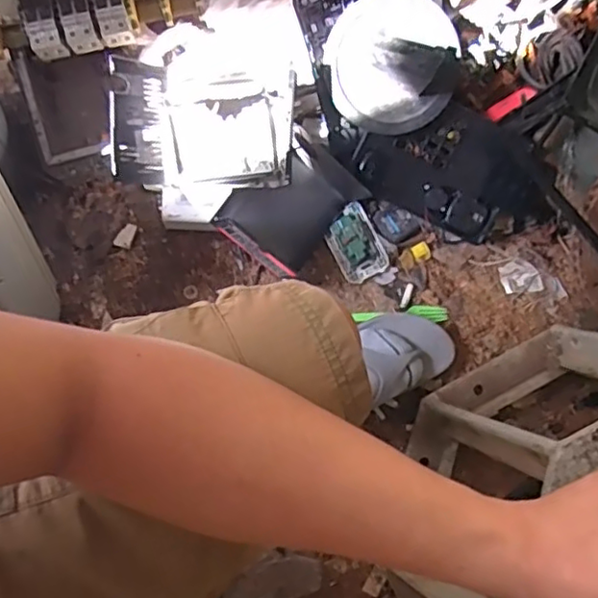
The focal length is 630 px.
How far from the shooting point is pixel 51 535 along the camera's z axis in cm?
35.0

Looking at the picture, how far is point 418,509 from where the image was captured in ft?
0.94

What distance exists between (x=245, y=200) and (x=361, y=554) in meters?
0.61

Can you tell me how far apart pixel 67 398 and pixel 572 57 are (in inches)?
29.84

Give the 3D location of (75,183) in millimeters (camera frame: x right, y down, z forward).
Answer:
(-312, -162, 877)

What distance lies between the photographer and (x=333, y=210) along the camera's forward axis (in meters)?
0.88

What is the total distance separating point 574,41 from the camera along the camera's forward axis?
2.544 ft

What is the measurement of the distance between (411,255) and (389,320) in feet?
0.33

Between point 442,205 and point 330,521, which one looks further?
point 442,205

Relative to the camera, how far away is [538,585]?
0.901ft

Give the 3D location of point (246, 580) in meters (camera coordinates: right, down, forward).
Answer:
(-0.065, 0.350, 0.783)

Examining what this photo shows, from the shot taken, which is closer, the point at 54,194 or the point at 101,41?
the point at 101,41

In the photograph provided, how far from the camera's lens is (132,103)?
2.563 ft

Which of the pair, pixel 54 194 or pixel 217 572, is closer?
pixel 217 572

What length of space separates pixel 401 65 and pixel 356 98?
3.95 inches

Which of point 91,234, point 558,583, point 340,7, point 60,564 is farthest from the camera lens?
point 91,234

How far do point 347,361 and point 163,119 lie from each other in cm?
55.5

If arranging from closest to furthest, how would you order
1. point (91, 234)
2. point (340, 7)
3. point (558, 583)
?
point (558, 583)
point (340, 7)
point (91, 234)

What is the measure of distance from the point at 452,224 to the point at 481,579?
611 mm

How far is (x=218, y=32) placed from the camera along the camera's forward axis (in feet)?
2.68

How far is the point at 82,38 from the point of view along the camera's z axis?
0.78 metres

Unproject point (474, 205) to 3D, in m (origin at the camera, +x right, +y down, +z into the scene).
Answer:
(0.228, -0.122, 0.818)

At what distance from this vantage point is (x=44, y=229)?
0.88 metres
